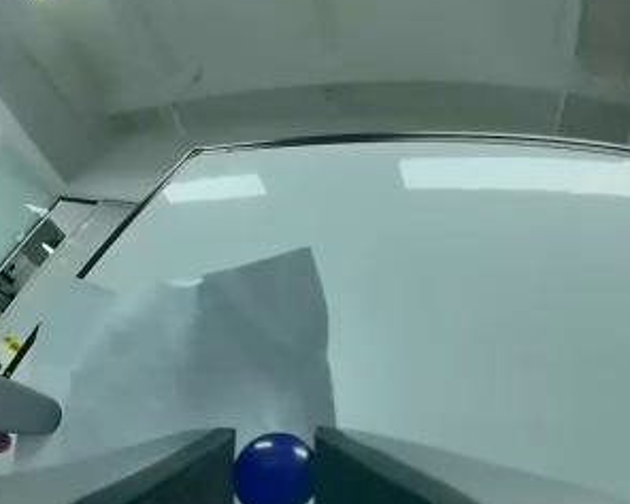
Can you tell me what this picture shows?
A gripper's dark fingers are around a shiny blue ball, with a large glossy pale surface and a ceiling behind it.
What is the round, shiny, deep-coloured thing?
A blue ball
Of the two, the surface at column 124, row 3 and the small blue ball at column 275, row 477, which one is farther back?
The surface at column 124, row 3 is the more distant one.
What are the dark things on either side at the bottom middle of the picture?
The gripper's fingers
